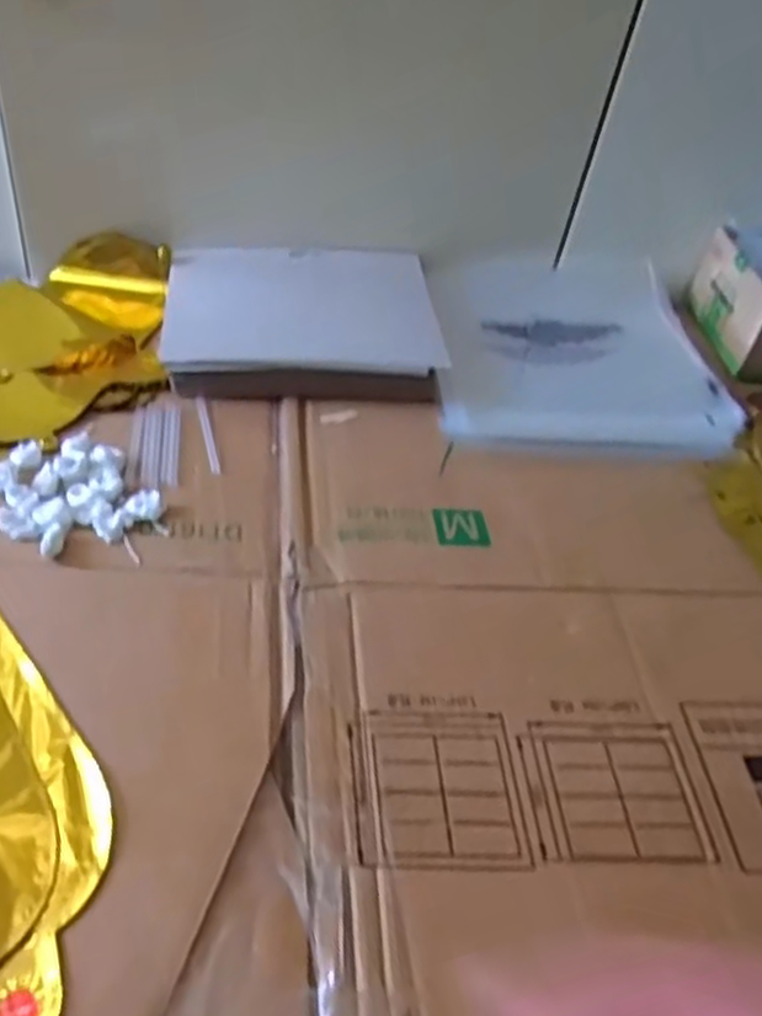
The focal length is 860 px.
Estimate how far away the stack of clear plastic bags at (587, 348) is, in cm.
67.8
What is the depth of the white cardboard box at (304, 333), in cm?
66.6
